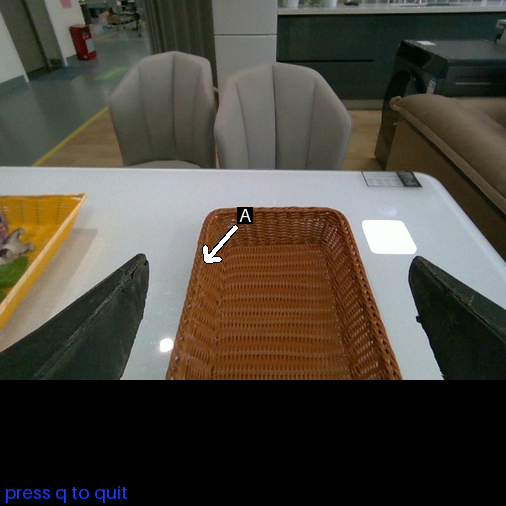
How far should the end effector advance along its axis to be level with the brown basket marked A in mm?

282

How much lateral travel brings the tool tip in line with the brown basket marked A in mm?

78 to the left

